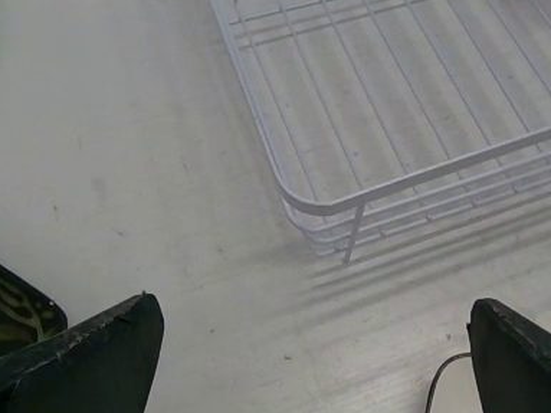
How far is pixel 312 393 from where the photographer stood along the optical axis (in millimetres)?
309

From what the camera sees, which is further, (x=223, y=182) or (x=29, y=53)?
(x=29, y=53)

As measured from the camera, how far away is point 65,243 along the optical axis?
36.9 cm

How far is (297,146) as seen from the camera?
0.391 metres

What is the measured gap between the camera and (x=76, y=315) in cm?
34.4

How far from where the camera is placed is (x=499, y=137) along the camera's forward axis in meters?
0.383

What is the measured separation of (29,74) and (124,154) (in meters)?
0.108

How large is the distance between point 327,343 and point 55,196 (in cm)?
20.4

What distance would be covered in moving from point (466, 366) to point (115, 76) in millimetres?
317

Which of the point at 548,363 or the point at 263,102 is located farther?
the point at 263,102

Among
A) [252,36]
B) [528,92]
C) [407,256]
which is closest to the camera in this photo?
[407,256]

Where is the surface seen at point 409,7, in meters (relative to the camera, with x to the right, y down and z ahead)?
(0.106, -0.157, 0.449)

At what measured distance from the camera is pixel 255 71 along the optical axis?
1.400 feet

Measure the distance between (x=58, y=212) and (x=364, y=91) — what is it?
0.735 ft

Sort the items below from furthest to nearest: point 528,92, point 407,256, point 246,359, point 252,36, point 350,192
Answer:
1. point 252,36
2. point 528,92
3. point 350,192
4. point 407,256
5. point 246,359

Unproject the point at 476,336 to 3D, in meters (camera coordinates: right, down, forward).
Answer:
(0.051, 0.033, 0.137)

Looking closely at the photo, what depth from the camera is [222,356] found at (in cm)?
32.5

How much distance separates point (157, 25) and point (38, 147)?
132 millimetres

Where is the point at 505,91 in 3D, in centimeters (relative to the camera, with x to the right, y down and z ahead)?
(16.6, -8.3, 39.9)

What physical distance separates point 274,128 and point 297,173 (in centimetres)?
4.0

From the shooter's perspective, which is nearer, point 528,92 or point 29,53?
point 528,92

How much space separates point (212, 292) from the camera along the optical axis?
1.129 ft

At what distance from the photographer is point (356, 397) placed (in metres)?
0.306
